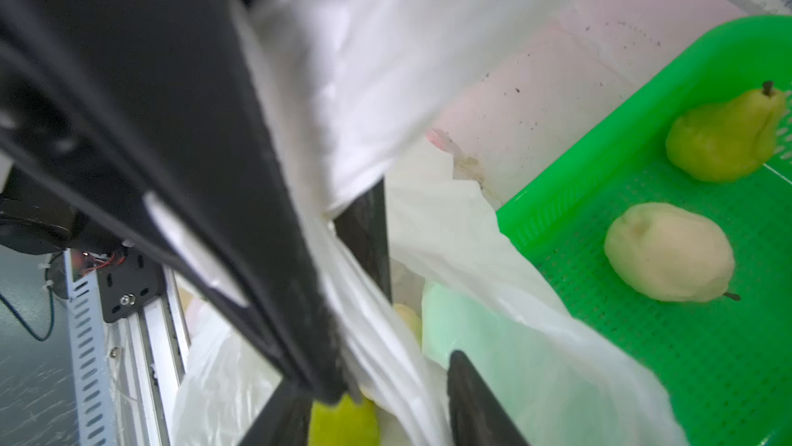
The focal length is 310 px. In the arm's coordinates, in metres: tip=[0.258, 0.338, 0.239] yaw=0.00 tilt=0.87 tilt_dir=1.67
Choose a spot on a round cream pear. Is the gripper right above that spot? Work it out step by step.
Round cream pear: pixel (668, 253)
Where the gripper would land: (405, 348)
Error right in the image ≈ 0.195 m
Error up in the image ≈ 0.062 m
Image right, in the arm's axes = (cos(yaw), sin(yaw)) = (cos(0.00), sin(0.00)) = (1.000, 0.000)
Image up, in the arm's axes = (-sin(yaw), cos(yaw)) = (0.000, 1.000)
Move = error right * image right + error up * image up = 0.195 * (1.000, 0.000) + 0.062 * (0.000, 1.000) = (0.195, 0.062) m
New position = tip + move = (0.258, 0.338) + (0.195, 0.062) = (0.453, 0.400) m
Distance to move = sqrt(0.195^2 + 0.062^2) = 0.205 m
Lined up (within 0.02 m)? 0.205 >= 0.02, so no
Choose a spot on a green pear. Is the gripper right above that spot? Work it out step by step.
Green pear: pixel (722, 136)
Where the gripper would land: (405, 348)
Error right in the image ≈ 0.263 m
Error up in the image ≈ 0.150 m
Image right, in the arm's axes = (cos(yaw), sin(yaw)) = (cos(0.00), sin(0.00)) = (1.000, 0.000)
Image up, in the arm's axes = (-sin(yaw), cos(yaw)) = (0.000, 1.000)
Move = error right * image right + error up * image up = 0.263 * (1.000, 0.000) + 0.150 * (0.000, 1.000) = (0.263, 0.150) m
New position = tip + move = (0.258, 0.338) + (0.263, 0.150) = (0.521, 0.488) m
Distance to move = sqrt(0.263^2 + 0.150^2) = 0.303 m
Lined up (within 0.02 m)? 0.303 >= 0.02, so no
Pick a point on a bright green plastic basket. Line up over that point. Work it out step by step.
Bright green plastic basket: pixel (563, 189)
Where the gripper would land: (405, 348)
Error right in the image ≈ 0.129 m
Error up in the image ≈ 0.108 m
Image right, in the arm's axes = (cos(yaw), sin(yaw)) = (cos(0.00), sin(0.00)) = (1.000, 0.000)
Image up, in the arm's axes = (-sin(yaw), cos(yaw)) = (0.000, 1.000)
Move = error right * image right + error up * image up = 0.129 * (1.000, 0.000) + 0.108 * (0.000, 1.000) = (0.129, 0.108) m
New position = tip + move = (0.258, 0.338) + (0.129, 0.108) = (0.387, 0.446) m
Distance to move = sqrt(0.129^2 + 0.108^2) = 0.168 m
Lined up before the move (within 0.02 m)? 0.168 >= 0.02, so no
